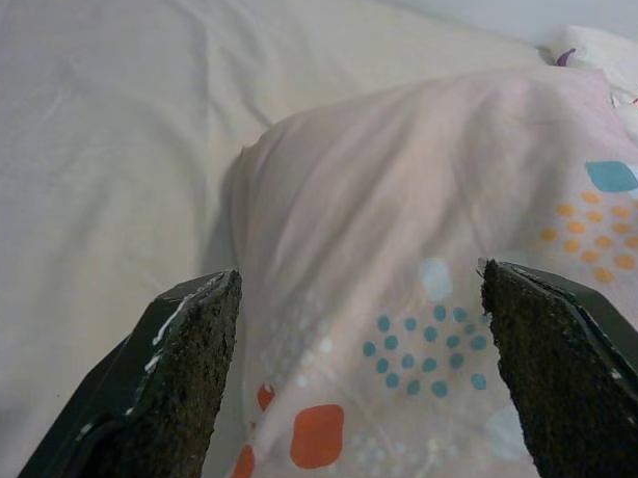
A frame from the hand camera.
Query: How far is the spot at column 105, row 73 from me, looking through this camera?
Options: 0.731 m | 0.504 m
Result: 0.504 m
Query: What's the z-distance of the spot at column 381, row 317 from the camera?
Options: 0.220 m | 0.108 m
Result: 0.220 m
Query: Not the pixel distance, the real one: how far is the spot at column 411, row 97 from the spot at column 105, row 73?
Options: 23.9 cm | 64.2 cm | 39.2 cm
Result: 39.2 cm
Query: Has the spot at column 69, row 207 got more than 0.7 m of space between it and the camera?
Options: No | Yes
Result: No
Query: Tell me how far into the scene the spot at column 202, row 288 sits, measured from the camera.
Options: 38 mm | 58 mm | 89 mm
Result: 89 mm
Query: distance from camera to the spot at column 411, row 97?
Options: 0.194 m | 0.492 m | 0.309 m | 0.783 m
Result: 0.309 m
